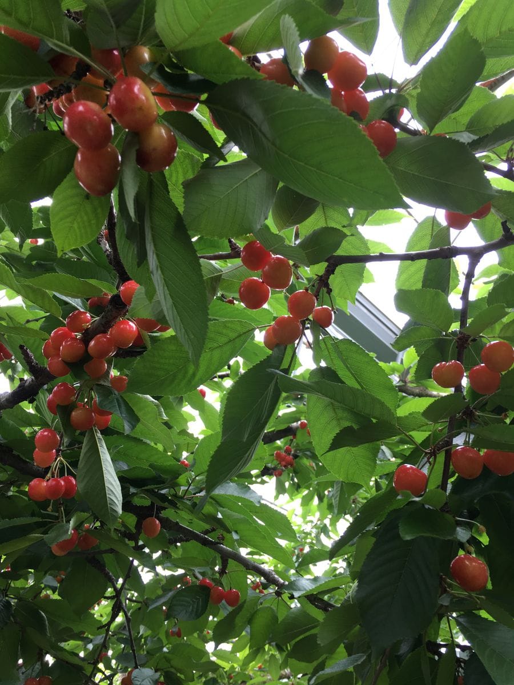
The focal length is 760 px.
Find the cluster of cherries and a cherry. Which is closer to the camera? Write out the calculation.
Cluster of cherries: at (277, 281), depth ≈ 49.9 cm
Cherry: at (132, 103), depth ≈ 29.3 cm
Compare the depths: 29.3 < 49.9
Closer to the camera: cherry
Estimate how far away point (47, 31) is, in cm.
30.4
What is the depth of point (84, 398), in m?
0.648
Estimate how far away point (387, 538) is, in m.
0.481
